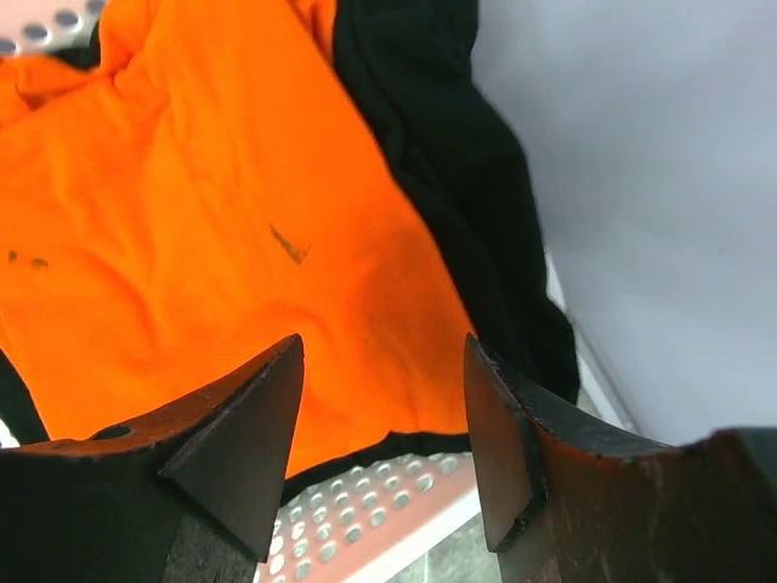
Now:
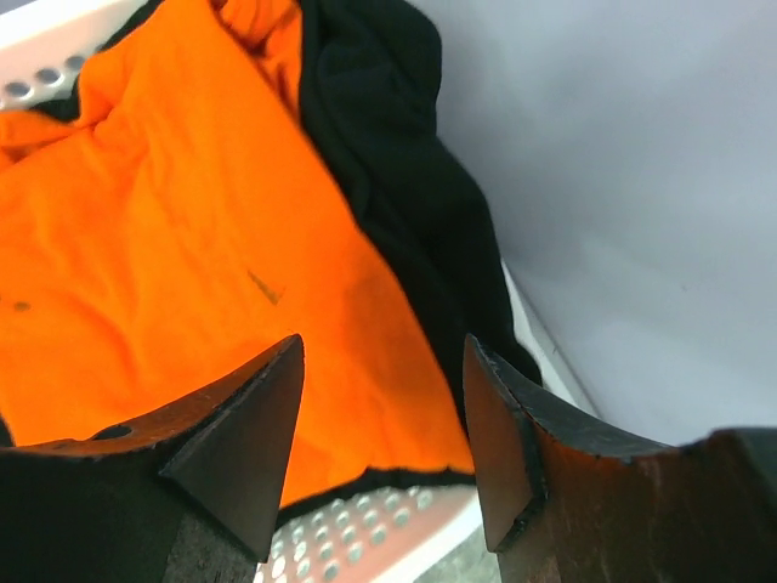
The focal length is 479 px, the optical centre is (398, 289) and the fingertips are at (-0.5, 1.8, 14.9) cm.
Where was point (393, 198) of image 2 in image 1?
[429, 149]
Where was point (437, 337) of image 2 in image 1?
[470, 295]
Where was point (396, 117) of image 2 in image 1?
[434, 60]
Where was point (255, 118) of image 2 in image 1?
[287, 62]
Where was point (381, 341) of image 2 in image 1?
[411, 300]
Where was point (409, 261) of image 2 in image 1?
[443, 216]
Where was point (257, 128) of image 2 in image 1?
[289, 72]
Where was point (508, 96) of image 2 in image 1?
[544, 51]
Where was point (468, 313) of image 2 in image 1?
[502, 271]
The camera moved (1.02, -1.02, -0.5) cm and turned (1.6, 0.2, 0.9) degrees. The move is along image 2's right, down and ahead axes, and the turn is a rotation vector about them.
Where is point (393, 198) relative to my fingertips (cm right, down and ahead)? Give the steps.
In image 1: (429, 149)
Lens distortion: small
With the camera's turn undone = (429, 149) rotated by (-1.6, -0.2, -0.9) degrees = (425, 163)
Parallax in y = 163 - 198 = -35 px
Pixels from centre = 163 - 289 = -126 px
Depth = (focal length × move down - pixels from centre × move ahead) / parallax = (479 × (-1.02) - (-126) × (-0.5)) / (-35) = (-488.58 - 63) / (-35) = -551.58 / (-35) = 15.8 cm
Right of the camera = (x - centre x) × depth / focal length = (393 - 398) × 15.8 / 479 = -0.2 cm
Down from the camera = (y - centre y) × depth / focal length = (198 - 289) × 15.8 / 479 = -3.0 cm
Offset = (right, down, depth) - fingertips = (-0.2, -3.0, 15.8) - (-0.5, 1.8, 14.9) = (0.3, -4.8, 0.9) cm
Between the fingers? no
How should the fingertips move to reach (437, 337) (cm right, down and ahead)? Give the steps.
In image 1: (470, 295)
Lens distortion: small
With the camera's turn undone = (470, 295) rotated by (-1.6, -0.2, -0.9) degrees = (469, 307)
Parallax in x = 469 - 437 = 32 px
Pixels from centre = 469 - 398 = 71 px
Depth = (focal length × move right - pixels from centre × move ahead) / parallax = (479 × 1.02 - 71 × (-0.5)) / 32 = (488.58 - (-35.5)) / 32 = 524.08 / 32 = 16.4 cm
Right of the camera = (x - centre x) × depth / focal length = (437 - 398) × 16.4 / 479 = 1.3 cm
Down from the camera = (y - centre y) × depth / focal length = (337 - 289) × 16.4 / 479 = 1.6 cm
Offset = (right, down, depth) - fingertips = (1.3, 1.6, 16.4) - (-0.5, 1.8, 14.9) = (1.8, -0.2, 1.5) cm
Between the fingers? maybe
